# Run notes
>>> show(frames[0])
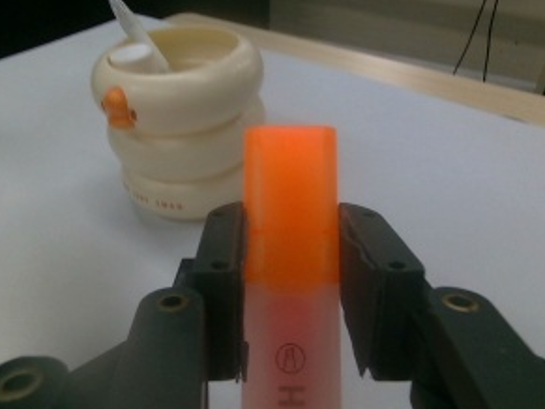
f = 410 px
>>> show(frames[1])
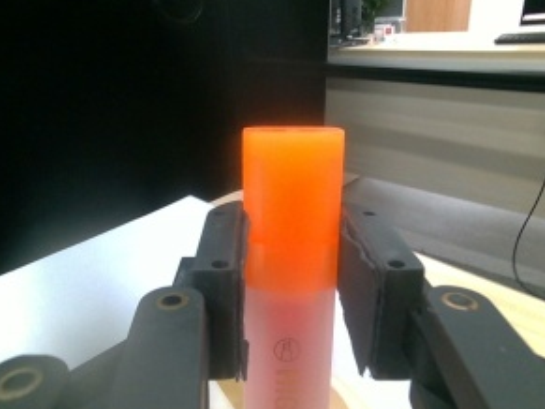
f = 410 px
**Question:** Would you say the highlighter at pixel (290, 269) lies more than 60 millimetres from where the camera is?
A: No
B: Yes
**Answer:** B

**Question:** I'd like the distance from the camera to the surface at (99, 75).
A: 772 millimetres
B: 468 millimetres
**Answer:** A

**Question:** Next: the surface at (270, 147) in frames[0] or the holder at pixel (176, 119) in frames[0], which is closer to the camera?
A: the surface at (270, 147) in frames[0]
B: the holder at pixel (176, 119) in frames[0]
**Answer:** A

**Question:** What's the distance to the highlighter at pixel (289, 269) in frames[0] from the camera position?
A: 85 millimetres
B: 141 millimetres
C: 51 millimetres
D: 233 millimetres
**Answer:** A

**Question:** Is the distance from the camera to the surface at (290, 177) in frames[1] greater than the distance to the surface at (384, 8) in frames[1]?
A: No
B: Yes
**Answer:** A

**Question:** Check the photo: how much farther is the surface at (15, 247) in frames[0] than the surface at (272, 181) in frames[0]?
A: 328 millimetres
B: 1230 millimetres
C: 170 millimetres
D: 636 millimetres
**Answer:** C

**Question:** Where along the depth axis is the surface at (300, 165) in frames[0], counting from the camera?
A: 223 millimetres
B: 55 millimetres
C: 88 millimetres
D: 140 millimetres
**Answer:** C

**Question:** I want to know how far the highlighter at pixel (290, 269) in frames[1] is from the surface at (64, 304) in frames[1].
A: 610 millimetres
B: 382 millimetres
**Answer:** B

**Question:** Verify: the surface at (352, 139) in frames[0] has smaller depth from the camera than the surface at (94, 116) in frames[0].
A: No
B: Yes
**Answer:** B

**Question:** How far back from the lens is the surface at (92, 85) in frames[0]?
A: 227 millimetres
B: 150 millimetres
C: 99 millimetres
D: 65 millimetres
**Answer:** A

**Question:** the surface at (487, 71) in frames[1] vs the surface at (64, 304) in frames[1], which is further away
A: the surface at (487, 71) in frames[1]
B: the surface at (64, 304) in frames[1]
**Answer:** A

